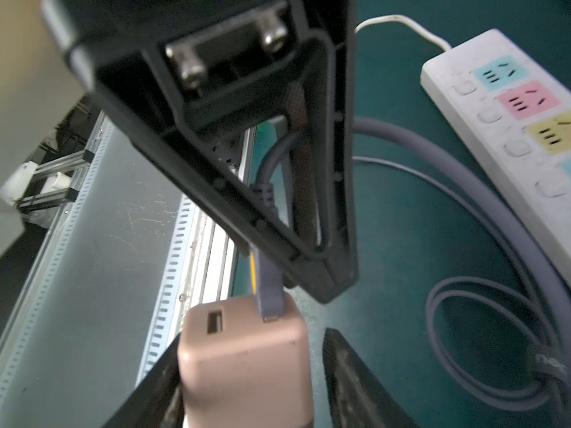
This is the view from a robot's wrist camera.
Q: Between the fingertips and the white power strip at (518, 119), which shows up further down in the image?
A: the fingertips
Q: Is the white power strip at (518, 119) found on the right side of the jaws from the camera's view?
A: yes
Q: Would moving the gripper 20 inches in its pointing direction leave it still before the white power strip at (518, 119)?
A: no
